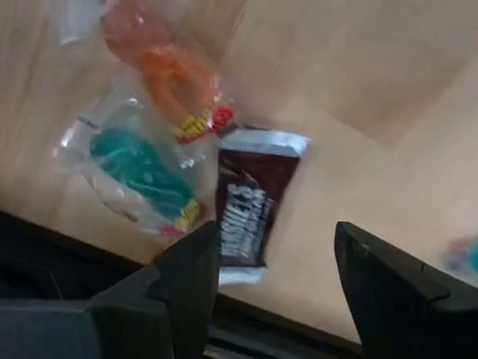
Figure out the distance from the fingertips to the brown mini bar @ x=248, y=208.
2.7 cm.
The teal wrapped sweet @ x=135, y=173: nearer than 3.6 cm to the end effector's fingertips? Return a boolean.
False
